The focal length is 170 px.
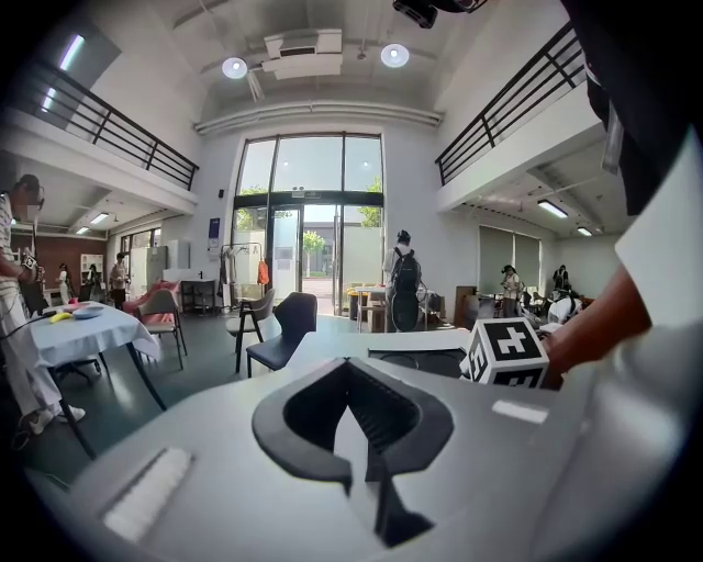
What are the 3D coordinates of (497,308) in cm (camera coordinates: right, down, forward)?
(356.3, 72.4, 316.6)

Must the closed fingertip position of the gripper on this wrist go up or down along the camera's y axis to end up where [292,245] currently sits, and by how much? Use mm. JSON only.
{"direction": "up", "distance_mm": 813}

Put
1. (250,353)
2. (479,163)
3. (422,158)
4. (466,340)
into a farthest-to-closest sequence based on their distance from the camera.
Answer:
(422,158) > (479,163) > (250,353) > (466,340)

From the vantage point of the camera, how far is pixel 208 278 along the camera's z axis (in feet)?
10.352

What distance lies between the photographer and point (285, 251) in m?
3.582

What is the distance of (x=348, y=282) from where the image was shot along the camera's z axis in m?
3.705

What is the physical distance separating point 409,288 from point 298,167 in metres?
3.783

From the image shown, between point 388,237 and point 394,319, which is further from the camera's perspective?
point 388,237

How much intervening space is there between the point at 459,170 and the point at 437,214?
111.8 cm

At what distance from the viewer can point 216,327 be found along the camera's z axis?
2478 millimetres

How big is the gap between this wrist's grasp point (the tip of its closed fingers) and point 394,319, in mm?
2022

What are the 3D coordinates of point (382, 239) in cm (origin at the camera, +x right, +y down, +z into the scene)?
(78.0, -89.4, 367.6)

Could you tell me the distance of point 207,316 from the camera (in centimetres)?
289.2

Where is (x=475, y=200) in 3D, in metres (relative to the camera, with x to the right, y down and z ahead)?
(2.910, -1.815, 3.059)

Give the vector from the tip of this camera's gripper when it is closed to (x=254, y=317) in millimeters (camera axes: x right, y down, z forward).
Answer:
(-899, 315, 1316)

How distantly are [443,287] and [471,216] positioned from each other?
198.8 centimetres

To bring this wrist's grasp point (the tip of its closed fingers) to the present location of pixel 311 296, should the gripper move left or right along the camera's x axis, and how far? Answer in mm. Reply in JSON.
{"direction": "left", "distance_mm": 315}

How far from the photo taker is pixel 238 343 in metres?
1.433

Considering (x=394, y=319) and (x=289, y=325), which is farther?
(x=394, y=319)

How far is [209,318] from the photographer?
281.1 cm

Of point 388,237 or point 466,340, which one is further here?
point 388,237

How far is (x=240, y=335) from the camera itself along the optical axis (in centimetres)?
139.8

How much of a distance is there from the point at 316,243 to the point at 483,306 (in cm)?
387.8

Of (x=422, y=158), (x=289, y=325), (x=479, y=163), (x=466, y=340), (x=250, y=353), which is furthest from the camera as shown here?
(x=422, y=158)

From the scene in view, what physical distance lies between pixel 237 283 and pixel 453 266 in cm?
510.7

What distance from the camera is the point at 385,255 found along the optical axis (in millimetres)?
3576

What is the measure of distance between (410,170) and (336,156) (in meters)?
1.822
